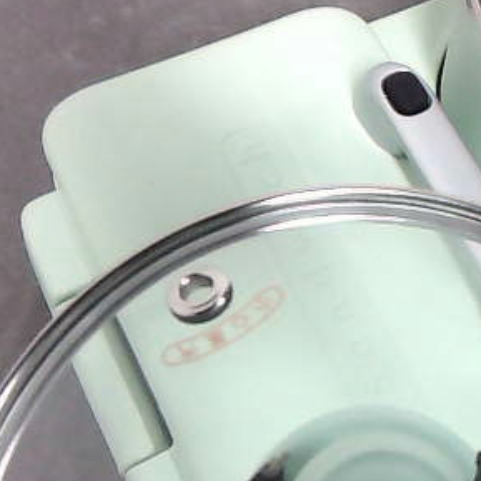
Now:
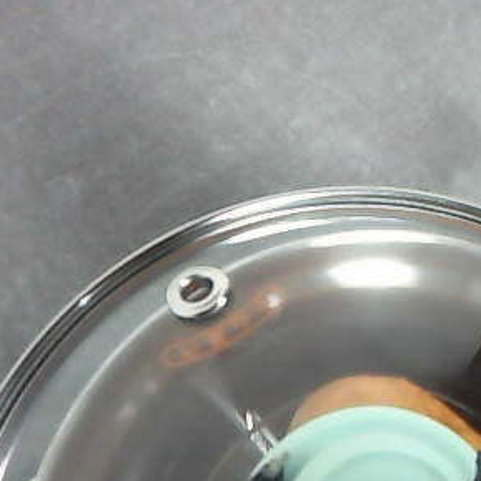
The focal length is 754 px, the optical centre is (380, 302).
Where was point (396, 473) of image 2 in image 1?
moved
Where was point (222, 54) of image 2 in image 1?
out of view
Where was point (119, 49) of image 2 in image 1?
out of view
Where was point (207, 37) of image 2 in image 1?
out of view
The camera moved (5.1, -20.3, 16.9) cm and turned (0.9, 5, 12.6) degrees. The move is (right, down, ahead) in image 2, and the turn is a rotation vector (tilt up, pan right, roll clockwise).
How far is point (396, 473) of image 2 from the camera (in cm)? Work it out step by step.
Match in image 1: it moved, so can't triangulate
Depth by eye ≈ 11.3 cm
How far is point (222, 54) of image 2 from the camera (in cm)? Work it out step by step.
Match in image 1: out of view, so can't triangulate
Depth by eye ≈ 38.2 cm
